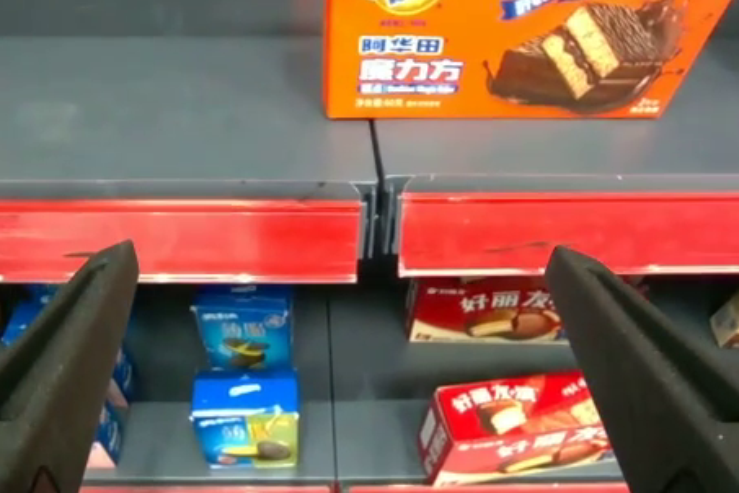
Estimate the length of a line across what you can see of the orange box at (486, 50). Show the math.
Actual size ≈ 17.4 cm
Edges: (325, 50), (700, 50)
Size in the image = 700 - 325 = 375 px
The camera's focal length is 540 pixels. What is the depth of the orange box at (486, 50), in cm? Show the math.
Distance from the camera = focal length × actual size / size in the image = 540 × 17.4 / 375 = 25.1 cm
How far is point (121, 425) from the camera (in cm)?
56.9
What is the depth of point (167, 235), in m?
0.248
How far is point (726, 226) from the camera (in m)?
0.250
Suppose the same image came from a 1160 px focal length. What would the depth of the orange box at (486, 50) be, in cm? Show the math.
Distance from the camera = focal length × actual size / size in the image = 1160 × 17.4 / 375 = 53.8 cm
